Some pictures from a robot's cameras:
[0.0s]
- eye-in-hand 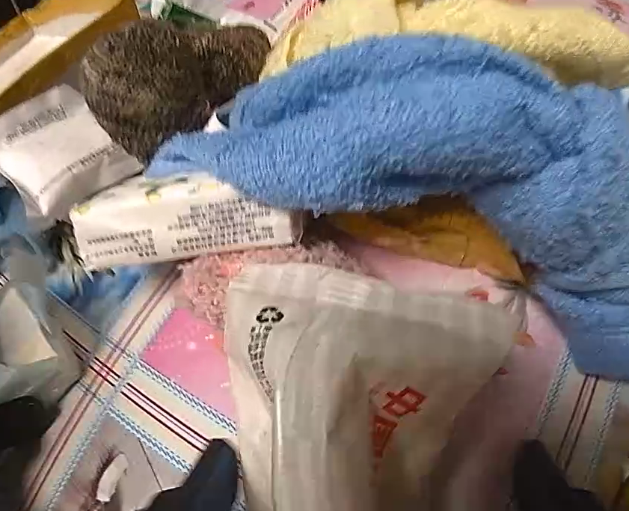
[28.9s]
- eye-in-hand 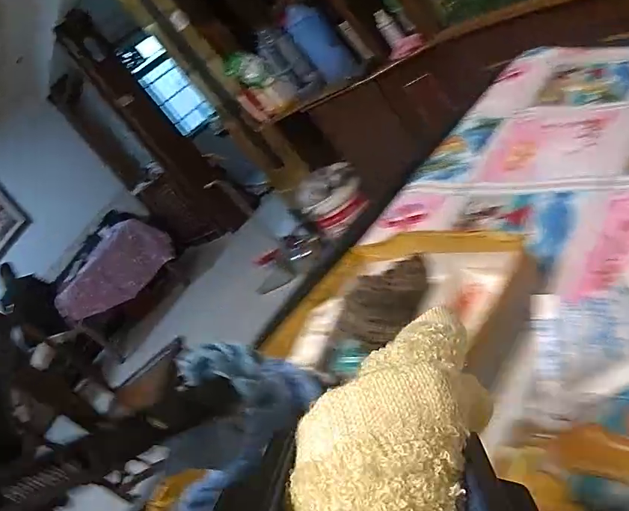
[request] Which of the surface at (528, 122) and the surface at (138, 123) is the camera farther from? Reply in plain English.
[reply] The surface at (138, 123) is deeper.
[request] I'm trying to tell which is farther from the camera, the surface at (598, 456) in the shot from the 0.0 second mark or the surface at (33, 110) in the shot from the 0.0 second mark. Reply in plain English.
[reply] The surface at (33, 110) in the shot from the 0.0 second mark is farther.
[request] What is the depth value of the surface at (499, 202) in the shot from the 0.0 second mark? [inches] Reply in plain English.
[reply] Maybe 4.0 inches.
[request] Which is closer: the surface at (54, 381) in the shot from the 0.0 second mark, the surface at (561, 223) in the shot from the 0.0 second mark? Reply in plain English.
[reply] Should be the surface at (561, 223) in the shot from the 0.0 second mark.
